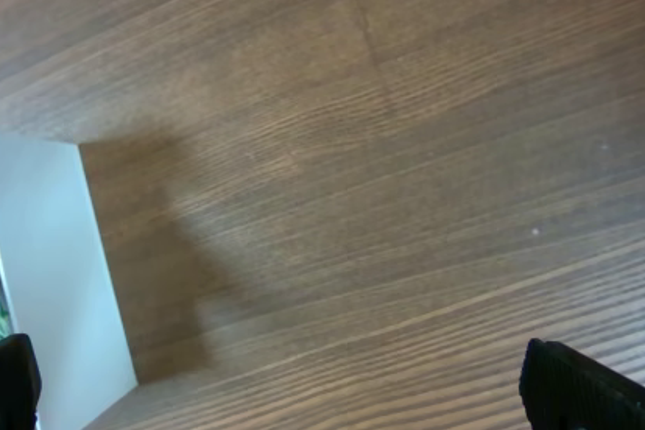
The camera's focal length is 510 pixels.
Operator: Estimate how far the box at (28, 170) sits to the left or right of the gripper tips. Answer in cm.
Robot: Close to 16.8 cm left.
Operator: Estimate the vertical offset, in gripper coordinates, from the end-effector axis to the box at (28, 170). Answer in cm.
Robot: You'd move 5.7 cm down.
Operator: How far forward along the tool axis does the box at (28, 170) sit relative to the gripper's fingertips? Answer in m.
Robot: 0.216 m forward.
